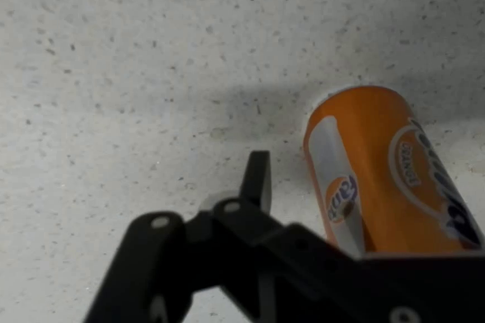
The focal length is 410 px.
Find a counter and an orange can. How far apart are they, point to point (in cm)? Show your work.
Counter: at (82, 61), depth ≈ 16.2 cm
Orange can: at (372, 173), depth ≈ 15.7 cm
Difference in the image plane ≈ 12.3 cm
Depth difference = 16.2 - 15.7 = 0.5 cm
Straight-line distance = √(difference in the image plane² + depth difference²) = √(12.3² + 0.5²) = 12.3 cm
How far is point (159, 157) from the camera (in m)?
0.205
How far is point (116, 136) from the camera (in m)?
0.191
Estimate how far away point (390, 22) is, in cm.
17.4
